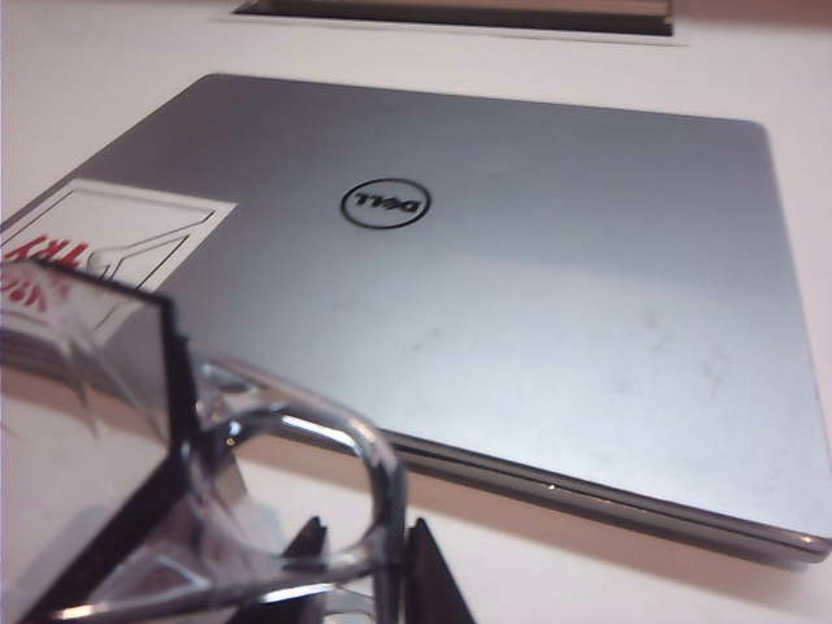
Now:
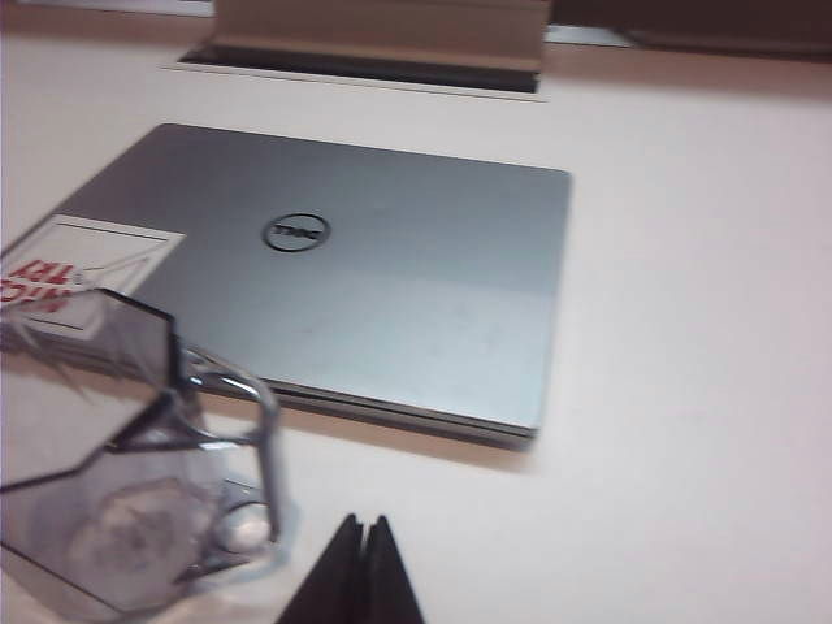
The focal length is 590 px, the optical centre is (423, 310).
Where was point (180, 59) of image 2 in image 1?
[233, 11]
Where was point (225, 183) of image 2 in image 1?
[288, 140]
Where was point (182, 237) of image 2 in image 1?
[233, 207]
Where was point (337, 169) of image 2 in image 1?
[434, 122]
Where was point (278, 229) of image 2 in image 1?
[361, 199]
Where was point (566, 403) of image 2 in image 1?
out of view
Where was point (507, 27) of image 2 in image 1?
out of view
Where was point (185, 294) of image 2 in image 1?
[233, 287]
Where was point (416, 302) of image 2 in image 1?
[575, 304]
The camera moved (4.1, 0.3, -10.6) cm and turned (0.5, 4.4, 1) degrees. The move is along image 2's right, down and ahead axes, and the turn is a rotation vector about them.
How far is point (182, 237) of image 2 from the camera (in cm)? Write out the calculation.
Same point in image 1: (233, 207)
Lens distortion: small
Without the rotation = (233, 207) rotated by (-0.5, -4.4, -1) degrees = (180, 213)
Parallax in y = 213 − 237 = -24 px
Pixels from centre = 213 − 310 = -97 px
Depth = (focal length × move down − pixels from centre × move ahead) / parallax = (590 × 0.3 − (-97) × (-10.6)) / (-24) = (177 − 1028.2) / (-24) = -851.2 / (-24) = 35.5 cm
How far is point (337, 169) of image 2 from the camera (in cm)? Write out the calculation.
Same point in image 1: (434, 122)
Lens distortion: small
Without the rotation = (434, 122) rotated by (-0.5, -4.4, -1) degrees = (385, 128)
Parallax in x = 385 − 337 = 48 px
Pixels from centre = 385 − 423 = -38 px
Depth = (focal length × move right − pixels from centre × move ahead) / parallax = (590 × 4.1 − (-38) × (-10.6)) / 48 = (2419 − 402.8) / 48 = 2016.2 / 48 = 42.0 cm
